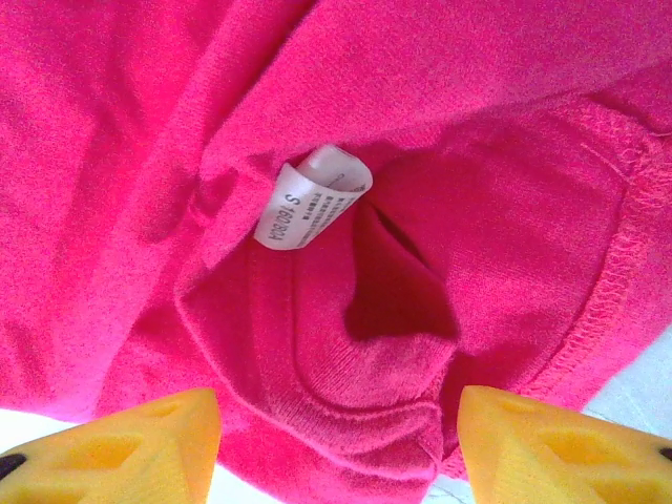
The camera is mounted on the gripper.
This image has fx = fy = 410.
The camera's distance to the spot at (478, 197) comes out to 0.100 meters.
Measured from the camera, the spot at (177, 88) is 0.105 meters away.
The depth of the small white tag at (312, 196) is 0.090 meters.
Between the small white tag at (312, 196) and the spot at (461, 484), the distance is 0.114 meters.
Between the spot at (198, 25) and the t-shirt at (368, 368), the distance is 0.089 meters.
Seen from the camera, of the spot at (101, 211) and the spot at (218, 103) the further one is the spot at (101, 211).
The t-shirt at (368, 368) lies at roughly 0.086 meters from the camera.
